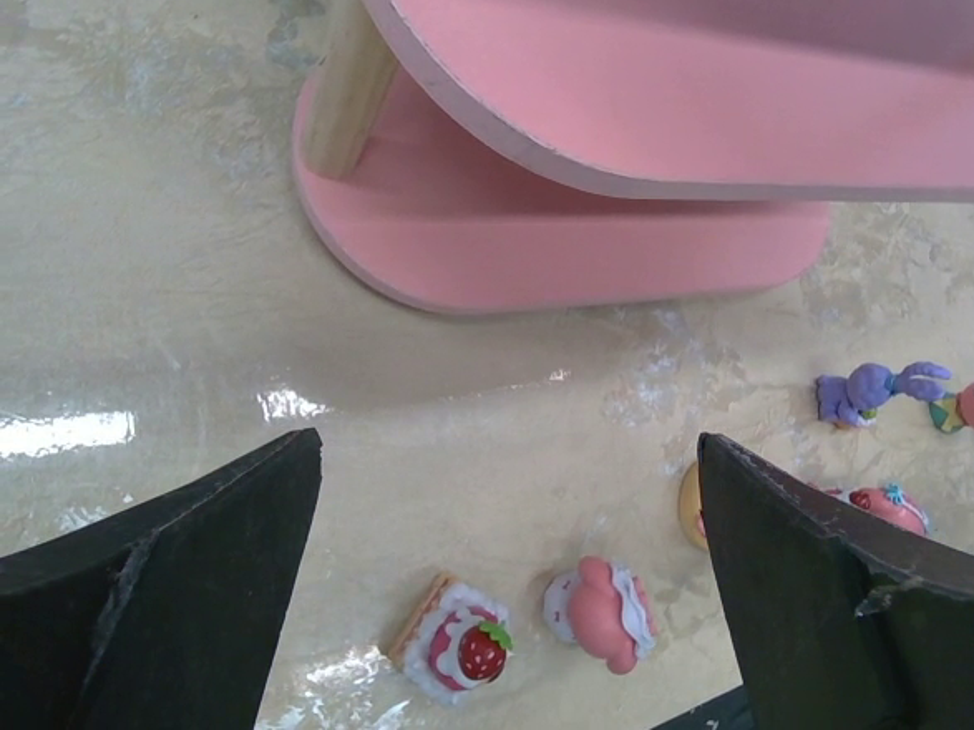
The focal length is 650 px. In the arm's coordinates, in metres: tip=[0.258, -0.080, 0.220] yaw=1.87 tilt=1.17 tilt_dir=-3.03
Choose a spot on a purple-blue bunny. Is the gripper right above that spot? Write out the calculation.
Purple-blue bunny: pixel (850, 402)
Going straight down, the gripper lands at: (352, 490)
Offset right in the picture: about 0.346 m
Offset up in the picture: about 0.069 m
Picture right, in the arm's axes = (cos(yaw), sin(yaw)) = (cos(1.87), sin(1.87)) = (-0.295, 0.956)
Picture up, in the arm's axes = (-sin(yaw), cos(yaw)) = (-0.956, -0.295)
Move = offset right * picture right + offset up * picture up = 0.346 * (-0.295, 0.956) + 0.069 * (-0.956, -0.295) = (-0.168, 0.310) m
Goal = tip + move = (0.258, -0.080) + (-0.168, 0.310) = (0.090, 0.230) m
Length of the move = sqrt((-0.168)^2 + 0.310^2) = 0.353 m
Lined up (within 0.02 m)? 0.353 >= 0.02, so no
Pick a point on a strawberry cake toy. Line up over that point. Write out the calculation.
Strawberry cake toy: pixel (452, 647)
Going straight down, the gripper lands at: (352, 490)
Offset right in the picture: about 0.040 m
Offset up in the picture: about -0.070 m
Picture right, in the arm's axes = (cos(yaw), sin(yaw)) = (cos(1.87), sin(1.87)) = (-0.295, 0.956)
Picture up, in the arm's axes = (-sin(yaw), cos(yaw)) = (-0.956, -0.295)
Move = offset right * picture right + offset up * picture up = 0.040 * (-0.295, 0.956) + (-0.070) * (-0.956, -0.295) = (0.055, 0.059) m
Goal = tip + move = (0.258, -0.080) + (0.055, 0.059) = (0.313, -0.021) m
Length of the move = sqrt(0.055^2 + 0.059^2) = 0.081 m
Lined up before the move (within 0.02 m)? 0.081 >= 0.02, so no
